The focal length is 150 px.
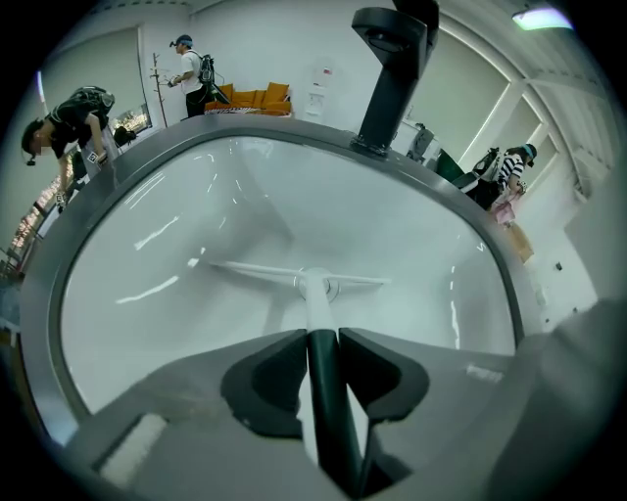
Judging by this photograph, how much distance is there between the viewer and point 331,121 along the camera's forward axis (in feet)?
6.238

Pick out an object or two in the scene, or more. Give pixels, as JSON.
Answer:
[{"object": "black faucet", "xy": [392, 77]}]

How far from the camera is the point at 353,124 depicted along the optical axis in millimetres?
1860

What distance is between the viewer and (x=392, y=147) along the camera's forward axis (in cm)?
162.4

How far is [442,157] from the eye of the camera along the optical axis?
4.913ft
